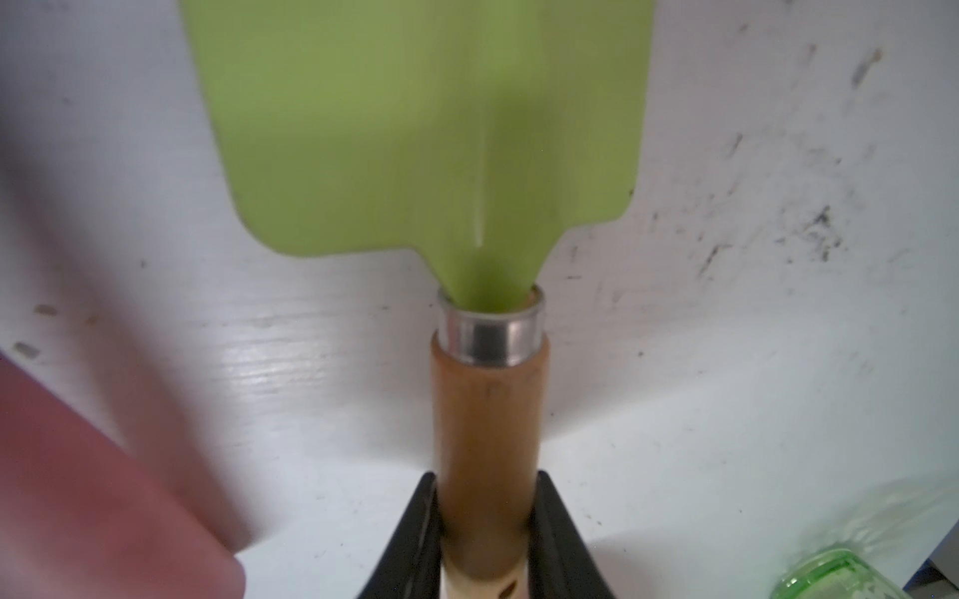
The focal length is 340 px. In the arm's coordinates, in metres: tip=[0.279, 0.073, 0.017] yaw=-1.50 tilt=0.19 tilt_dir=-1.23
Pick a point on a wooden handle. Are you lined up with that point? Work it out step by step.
Wooden handle: pixel (487, 550)
Spot straight below the gripper: (482, 488)
Error right in the picture ≈ -0.002 m
Error up in the picture ≈ 0.008 m (as if seen from straight overhead; perspective puts the point's pixel below the landing spot)
Picture right, in the arm's axes = (cos(yaw), sin(yaw)) = (cos(-1.50), sin(-1.50)) = (0.071, -0.997)
Picture up, in the arm's axes = (-sin(yaw), cos(yaw)) = (0.997, 0.071)
Move = error right * picture right + error up * picture up = -0.002 * (0.071, -0.997) + 0.008 * (0.997, 0.071) = (0.008, 0.003) m
Target = tip + move = (0.279, 0.073) + (0.008, 0.003) = (0.287, 0.076) m
Length of the move = sqrt(0.008^2 + 0.003^2) = 0.009 m
Lined up (within 0.02 m)? 0.009 < 0.02, so yes
